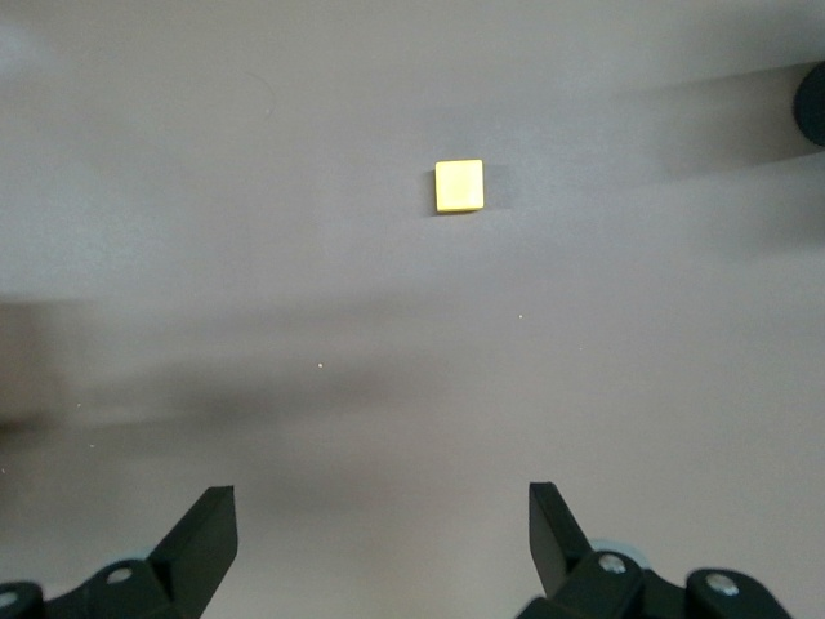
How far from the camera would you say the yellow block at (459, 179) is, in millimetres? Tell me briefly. Looking through the camera, the yellow block at (459, 179) is about 514mm away.
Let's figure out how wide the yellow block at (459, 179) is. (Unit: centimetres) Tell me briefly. The span of the yellow block at (459, 179) from edge to edge is 4.8cm.
